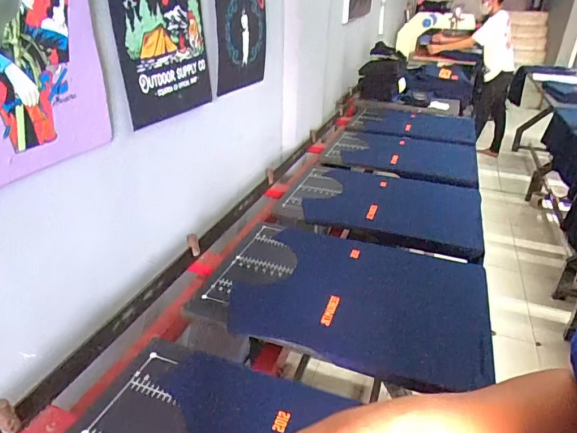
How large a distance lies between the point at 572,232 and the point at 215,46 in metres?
1.93

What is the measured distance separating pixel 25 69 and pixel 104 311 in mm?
554

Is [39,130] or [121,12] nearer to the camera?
[39,130]

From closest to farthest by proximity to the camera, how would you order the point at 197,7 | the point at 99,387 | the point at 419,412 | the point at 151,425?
the point at 419,412 → the point at 151,425 → the point at 99,387 → the point at 197,7

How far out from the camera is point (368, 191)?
1.39m

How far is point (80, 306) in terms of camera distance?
0.89m

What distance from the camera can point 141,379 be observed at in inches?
27.25

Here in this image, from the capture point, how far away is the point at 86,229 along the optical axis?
2.867 feet

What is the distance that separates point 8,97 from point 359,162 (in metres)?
1.28

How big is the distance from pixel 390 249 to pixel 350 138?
91.3cm

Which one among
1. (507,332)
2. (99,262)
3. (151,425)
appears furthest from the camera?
(507,332)

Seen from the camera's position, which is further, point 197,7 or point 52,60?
point 197,7

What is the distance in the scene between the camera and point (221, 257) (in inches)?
41.67

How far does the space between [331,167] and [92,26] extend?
1030 mm

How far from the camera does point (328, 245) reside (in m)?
1.12

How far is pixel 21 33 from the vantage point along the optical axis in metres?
0.59

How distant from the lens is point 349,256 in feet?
3.46

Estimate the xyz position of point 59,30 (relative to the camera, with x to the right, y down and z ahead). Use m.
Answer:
(-0.362, -0.293, 0.643)

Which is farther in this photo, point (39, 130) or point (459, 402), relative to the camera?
point (39, 130)

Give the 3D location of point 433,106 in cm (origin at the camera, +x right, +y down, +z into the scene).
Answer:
(93.7, -70.8, 262.8)

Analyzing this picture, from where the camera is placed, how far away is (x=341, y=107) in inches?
95.91

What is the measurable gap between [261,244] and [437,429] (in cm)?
76.6

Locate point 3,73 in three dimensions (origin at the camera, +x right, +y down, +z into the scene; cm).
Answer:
(-40.1, -20.1, 57.3)
